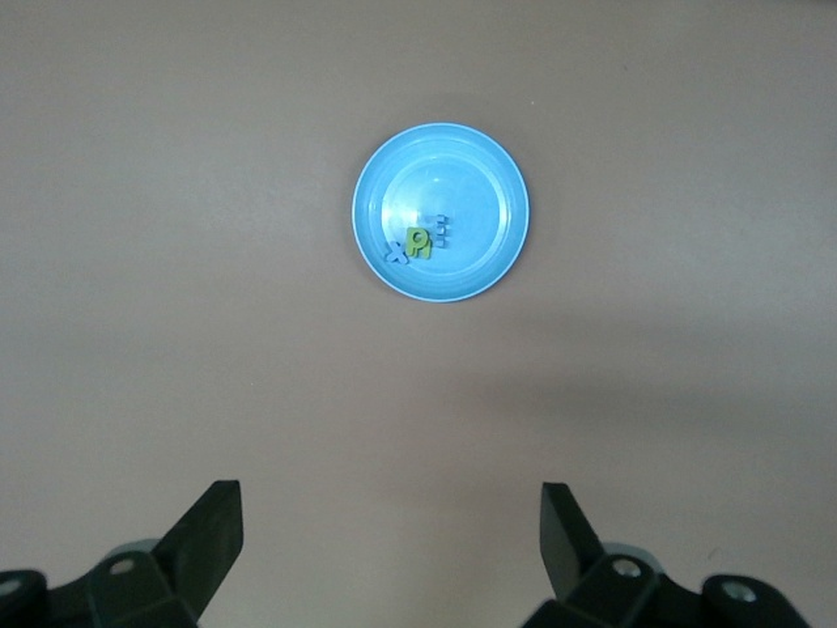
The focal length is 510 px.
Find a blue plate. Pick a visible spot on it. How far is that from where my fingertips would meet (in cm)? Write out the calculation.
Where the fingertips would meet: at (390, 511), depth ≈ 16.4 cm
Blue plate: at (440, 212), depth ≈ 58.9 cm
Forward = object depth - fingertip depth = 58.9 - 16.4 = 42.5 cm
Right of the fingertips ≈ 3.1 cm
Down from the fingertips ≈ -18.6 cm
Distance = √(forward² + right² + down²) = √(42.5² + 3.1² + (-18.6)²) = 46.5 cm
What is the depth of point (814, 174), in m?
0.577
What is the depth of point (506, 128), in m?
0.580
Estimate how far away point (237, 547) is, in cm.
14.7
